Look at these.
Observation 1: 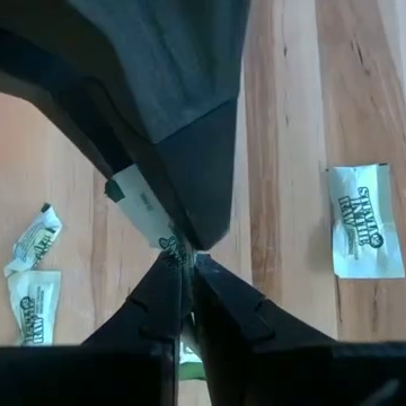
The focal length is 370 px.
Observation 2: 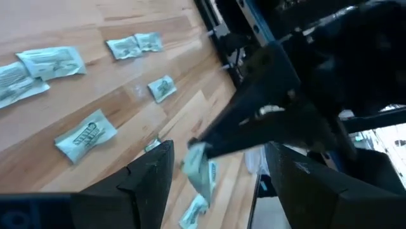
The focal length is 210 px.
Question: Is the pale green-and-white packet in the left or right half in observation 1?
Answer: right

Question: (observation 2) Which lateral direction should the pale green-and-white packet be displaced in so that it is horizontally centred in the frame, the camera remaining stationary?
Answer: right

